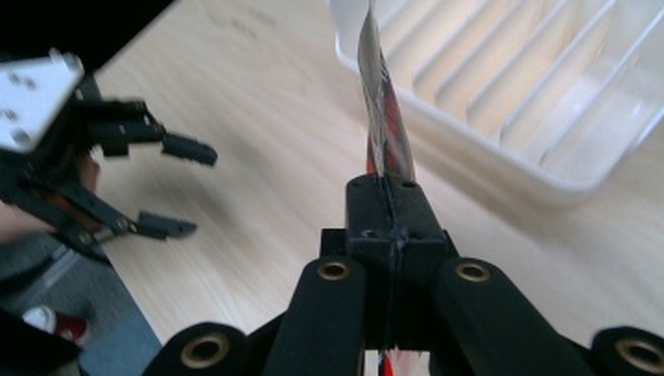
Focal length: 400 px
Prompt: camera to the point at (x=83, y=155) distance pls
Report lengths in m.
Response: 0.282 metres

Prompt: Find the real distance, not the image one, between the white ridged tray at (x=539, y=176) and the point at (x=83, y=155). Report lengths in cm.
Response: 30.4 centimetres

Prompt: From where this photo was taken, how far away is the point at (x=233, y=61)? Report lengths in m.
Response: 0.438 metres

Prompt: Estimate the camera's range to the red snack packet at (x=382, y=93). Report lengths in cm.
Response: 11.9 centimetres

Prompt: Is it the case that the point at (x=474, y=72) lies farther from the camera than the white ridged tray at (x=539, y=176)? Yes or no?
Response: Yes

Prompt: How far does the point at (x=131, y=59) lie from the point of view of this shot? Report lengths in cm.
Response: 49.8 centimetres

